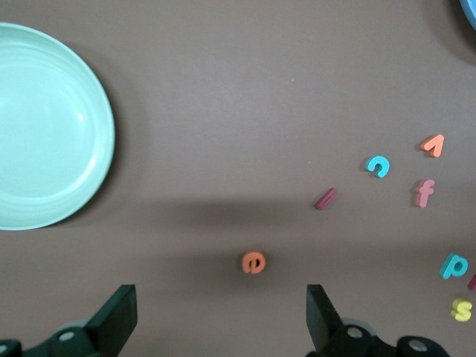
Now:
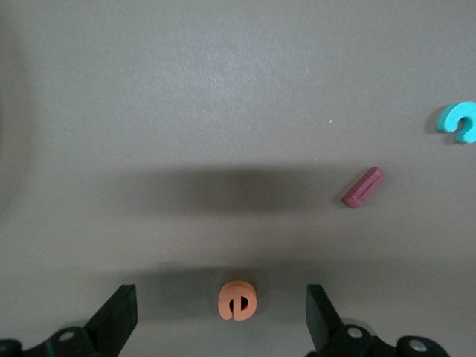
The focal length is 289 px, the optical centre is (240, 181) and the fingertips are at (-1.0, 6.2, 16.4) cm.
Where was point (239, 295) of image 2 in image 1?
[255, 258]
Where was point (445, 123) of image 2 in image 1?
[368, 166]
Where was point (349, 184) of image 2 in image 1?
[318, 196]
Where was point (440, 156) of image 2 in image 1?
[367, 183]
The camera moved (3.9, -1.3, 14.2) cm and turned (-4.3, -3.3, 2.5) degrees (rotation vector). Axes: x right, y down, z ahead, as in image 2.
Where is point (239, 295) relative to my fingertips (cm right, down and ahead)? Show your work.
In image 1: (255, 258)
Lens distortion: small
With the camera's turn undone = (255, 258) rotated by (4.3, 3.3, -2.5) degrees = (274, 234)
Shift in y = 234 - 295 = -61 px
Pixels from centre = 234 - 181 = 53 px
Depth = (focal length · move down - pixels from centre · move ahead) / shift = (289 · (-1.3) - 53 · 14.2) / (-61) = (-375.7 - 752.6) / (-61) = -1128.3 / (-61) = 18.5 cm
Right of the camera = (x - centre x) · depth / focal length = (239 - 240) · 18.5 / 289 = -0.1 cm
Down from the camera = (y - centre y) · depth / focal length = (295 - 181) · 18.5 / 289 = 7.3 cm
Offset = (right, down, depth) - fingertips = (-0.1, 7.3, 18.5) - (-1.0, 6.2, 16.4) = (0.9, 1.1, 2.1) cm
Between the fingers? no
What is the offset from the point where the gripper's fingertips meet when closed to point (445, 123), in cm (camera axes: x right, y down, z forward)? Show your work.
In image 1: (368, 166)
Lens distortion: small
With the camera's turn undone = (368, 166) rotated by (4.3, 3.3, -2.5) degrees = (388, 137)
Shift in x = 388 - 445 = -57 px
Pixels from centre = 388 - 240 = 148 px
Depth = (focal length · move right - pixels from centre · move ahead) / shift = (289 · 3.9 - 148 · 14.2) / (-57) = (1127.1 - 2101.6) / (-57) = -974.5 / (-57) = 17.1 cm
Right of the camera ≈ 12.3 cm
Down from the camera ≈ -3.5 cm
Offset = (right, down, depth) - fingertips = (12.3, -3.5, 17.1) - (-1.0, 6.2, 16.4) = (13.3, -9.7, 0.7) cm
Between the fingers? no
